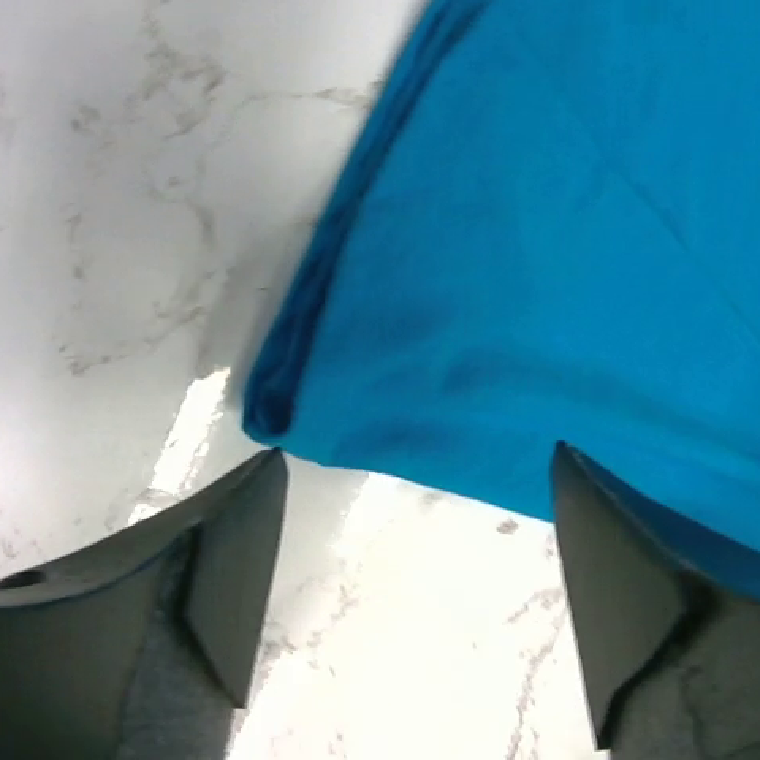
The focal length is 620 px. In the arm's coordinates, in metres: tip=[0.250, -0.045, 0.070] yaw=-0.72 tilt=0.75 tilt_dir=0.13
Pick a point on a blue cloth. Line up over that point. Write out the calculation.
Blue cloth: pixel (619, 230)
Spot straight below the gripper: (331, 397)
Gap right in the image ≈ 0.120 m
Gap up in the image ≈ 0.042 m
Image right, in the arm's axes = (cos(yaw), sin(yaw)) = (cos(-0.72), sin(-0.72)) = (0.752, -0.659)
Image up, in the arm's axes = (-sin(yaw), cos(yaw)) = (0.659, 0.752)
Move = gap right × image right + gap up × image up = 0.120 × (0.752, -0.659) + 0.042 × (0.659, 0.752) = (0.118, -0.047) m
Goal = tip + move = (0.250, -0.045) + (0.118, -0.047) = (0.368, -0.092) m
Length of the move = √(0.118² + (-0.047)²) = 0.127 m
Lined up already (within 0.02 m)? 0.127 ≥ 0.02, so no
